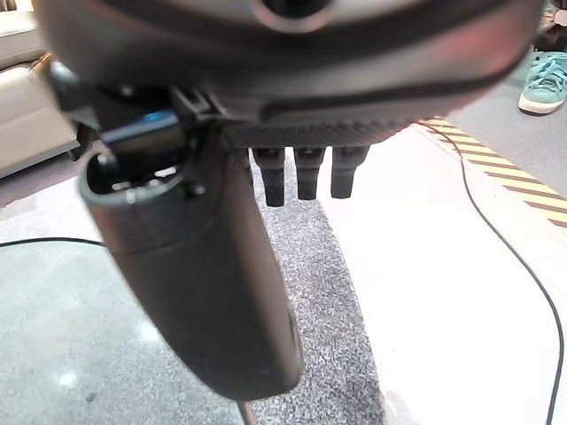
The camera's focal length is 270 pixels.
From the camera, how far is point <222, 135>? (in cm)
6 cm

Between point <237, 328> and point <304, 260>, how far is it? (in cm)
43 cm

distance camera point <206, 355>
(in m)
0.07 m

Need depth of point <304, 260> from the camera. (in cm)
49 cm

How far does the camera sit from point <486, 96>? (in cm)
78 cm

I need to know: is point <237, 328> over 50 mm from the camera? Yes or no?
yes

